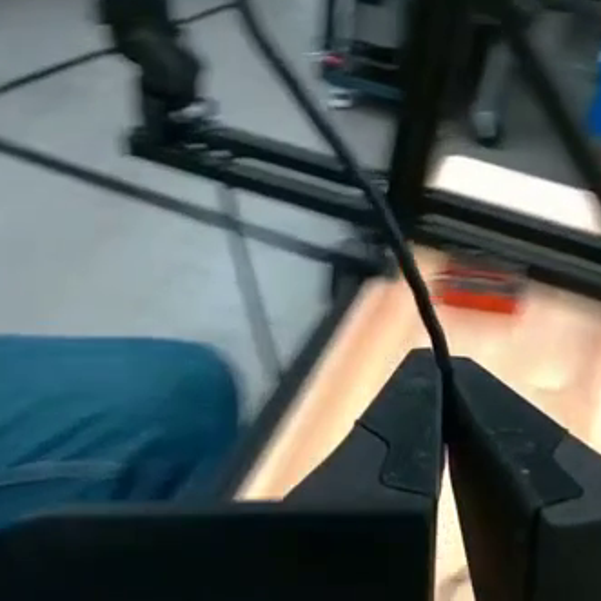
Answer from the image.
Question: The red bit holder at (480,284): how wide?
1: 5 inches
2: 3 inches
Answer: 2

